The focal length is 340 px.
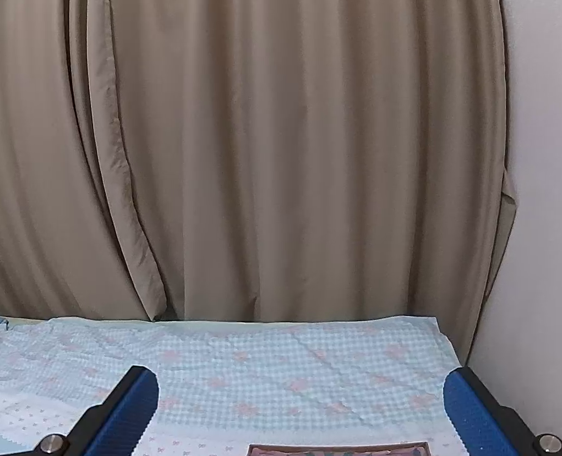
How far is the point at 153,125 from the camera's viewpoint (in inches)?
36.10

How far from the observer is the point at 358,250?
942 mm

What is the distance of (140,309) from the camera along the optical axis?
103.4 cm

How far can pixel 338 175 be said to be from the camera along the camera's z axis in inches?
34.16

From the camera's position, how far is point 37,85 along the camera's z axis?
0.832 metres

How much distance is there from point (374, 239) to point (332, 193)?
18.3 centimetres

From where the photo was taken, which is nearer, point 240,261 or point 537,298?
point 537,298

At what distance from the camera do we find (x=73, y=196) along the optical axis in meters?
0.932

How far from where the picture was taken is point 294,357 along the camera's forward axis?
805 mm

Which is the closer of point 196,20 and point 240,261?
point 196,20

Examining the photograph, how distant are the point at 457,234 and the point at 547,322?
0.369 m

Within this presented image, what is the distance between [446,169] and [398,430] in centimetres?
67.2

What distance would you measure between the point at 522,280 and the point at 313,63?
2.522ft

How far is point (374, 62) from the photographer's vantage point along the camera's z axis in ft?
2.517

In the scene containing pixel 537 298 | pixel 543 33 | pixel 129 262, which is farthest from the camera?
pixel 129 262

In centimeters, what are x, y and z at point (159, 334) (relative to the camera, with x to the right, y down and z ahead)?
(-36.1, 30.3, 91.8)

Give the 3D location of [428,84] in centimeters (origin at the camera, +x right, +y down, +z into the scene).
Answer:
(37.5, -38.7, 77.4)

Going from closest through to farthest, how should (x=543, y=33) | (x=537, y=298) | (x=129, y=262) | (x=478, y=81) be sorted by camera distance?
(x=543, y=33), (x=537, y=298), (x=478, y=81), (x=129, y=262)

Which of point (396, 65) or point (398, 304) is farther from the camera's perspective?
point (398, 304)

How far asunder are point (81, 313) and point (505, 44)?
63.84 inches

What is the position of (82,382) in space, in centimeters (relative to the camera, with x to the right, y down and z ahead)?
(-55.6, 40.4, 74.8)

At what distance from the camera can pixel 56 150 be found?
890 millimetres

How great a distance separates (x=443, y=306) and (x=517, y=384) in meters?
0.363
